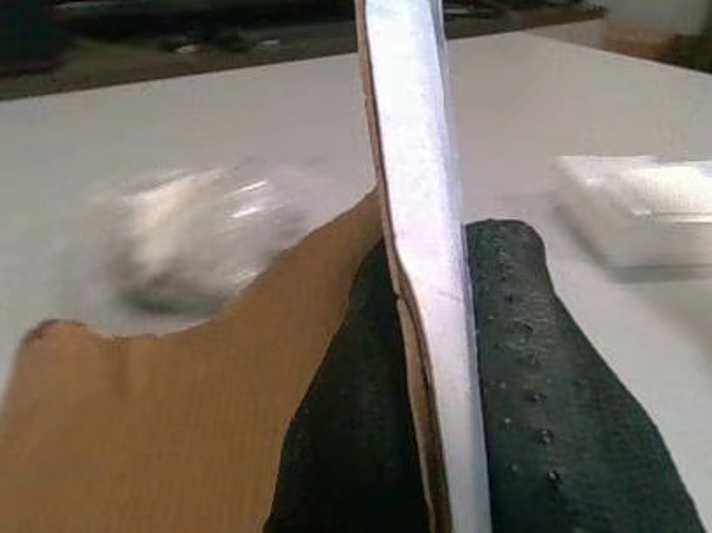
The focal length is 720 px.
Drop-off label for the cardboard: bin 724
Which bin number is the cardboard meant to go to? The cardboard is meant to go to bin 724.
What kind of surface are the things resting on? A white tabletop
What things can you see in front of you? Brown cardboard, dark gripper fingers, a pale strip, clear plastic, a white item
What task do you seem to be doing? You seem to be handling a piece of cardboard over a table.
If I'm looking through this camera, how far away is the spot at pixel (x=416, y=458)? 6.0 cm
